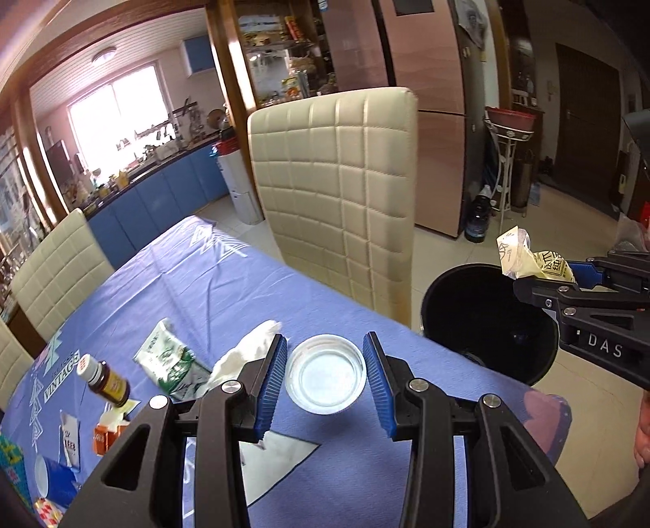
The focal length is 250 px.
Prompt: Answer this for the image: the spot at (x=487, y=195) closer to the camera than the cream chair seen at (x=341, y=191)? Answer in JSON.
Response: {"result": false}

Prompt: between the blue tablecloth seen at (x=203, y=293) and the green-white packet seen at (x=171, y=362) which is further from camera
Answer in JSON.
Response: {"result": "blue tablecloth"}

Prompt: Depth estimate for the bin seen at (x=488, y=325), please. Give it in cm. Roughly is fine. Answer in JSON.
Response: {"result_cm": 41}

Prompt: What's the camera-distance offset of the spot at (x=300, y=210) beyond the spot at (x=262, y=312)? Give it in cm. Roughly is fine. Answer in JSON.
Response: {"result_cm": 25}

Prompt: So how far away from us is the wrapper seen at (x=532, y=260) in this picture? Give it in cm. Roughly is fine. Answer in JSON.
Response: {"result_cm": 12}

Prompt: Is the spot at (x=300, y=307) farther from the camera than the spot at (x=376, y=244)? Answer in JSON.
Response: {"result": false}

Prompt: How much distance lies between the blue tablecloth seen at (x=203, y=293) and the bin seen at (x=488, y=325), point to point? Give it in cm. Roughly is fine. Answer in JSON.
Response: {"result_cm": 51}

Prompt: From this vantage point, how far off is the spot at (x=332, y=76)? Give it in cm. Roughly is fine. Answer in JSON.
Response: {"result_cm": 161}

